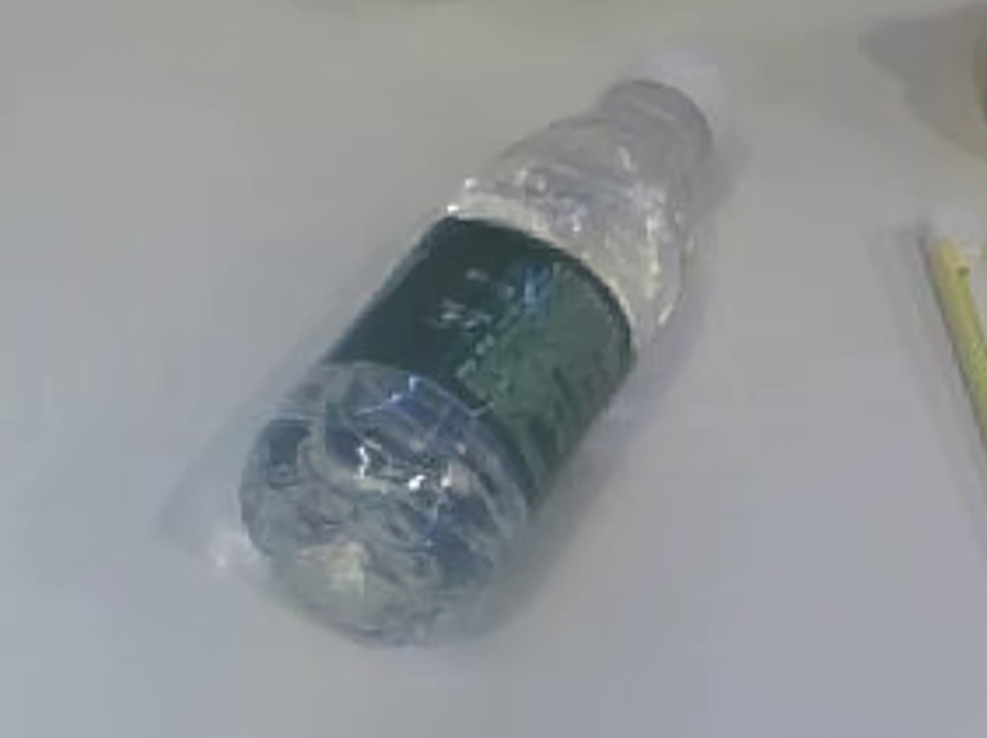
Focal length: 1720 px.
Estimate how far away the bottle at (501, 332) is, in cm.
38.1
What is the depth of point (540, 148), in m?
0.413
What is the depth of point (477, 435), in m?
0.358
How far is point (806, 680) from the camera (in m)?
0.385
